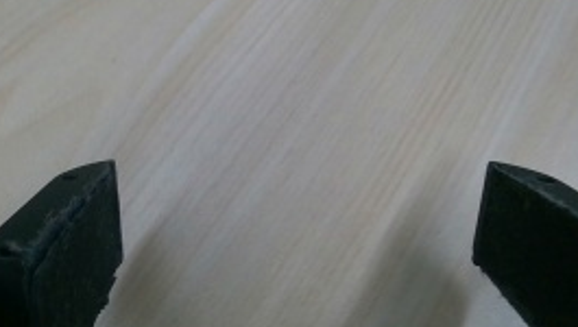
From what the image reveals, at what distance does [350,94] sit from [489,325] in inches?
2.58

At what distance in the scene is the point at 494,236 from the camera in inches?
3.61

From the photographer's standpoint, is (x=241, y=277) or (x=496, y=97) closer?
(x=241, y=277)

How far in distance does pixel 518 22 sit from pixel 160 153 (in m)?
0.111

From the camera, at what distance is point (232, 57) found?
0.133 m

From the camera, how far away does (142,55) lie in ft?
0.433

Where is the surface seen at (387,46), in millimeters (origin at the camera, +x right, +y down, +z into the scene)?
(28, -34, 138)

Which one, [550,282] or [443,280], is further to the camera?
[443,280]

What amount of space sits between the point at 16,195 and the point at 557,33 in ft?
0.512

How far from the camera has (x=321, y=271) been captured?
0.110 metres

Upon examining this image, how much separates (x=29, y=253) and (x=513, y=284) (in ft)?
0.260

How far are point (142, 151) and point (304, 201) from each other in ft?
0.141

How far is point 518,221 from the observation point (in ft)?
0.280

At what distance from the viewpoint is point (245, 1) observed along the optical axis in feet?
0.467

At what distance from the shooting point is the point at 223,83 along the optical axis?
12.9 centimetres

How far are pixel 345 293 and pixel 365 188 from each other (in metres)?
0.026

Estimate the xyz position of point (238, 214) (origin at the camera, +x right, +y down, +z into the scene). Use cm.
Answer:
(-1.2, 1.2, 11.4)

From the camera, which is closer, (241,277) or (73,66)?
(241,277)

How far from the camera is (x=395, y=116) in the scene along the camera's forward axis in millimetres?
128

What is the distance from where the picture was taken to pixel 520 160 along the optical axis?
0.125 m

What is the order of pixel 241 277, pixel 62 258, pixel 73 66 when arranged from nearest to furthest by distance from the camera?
pixel 62 258
pixel 241 277
pixel 73 66

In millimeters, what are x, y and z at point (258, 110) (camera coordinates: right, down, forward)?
(-8, -14, 127)

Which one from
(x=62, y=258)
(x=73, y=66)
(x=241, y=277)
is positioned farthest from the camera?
(x=73, y=66)
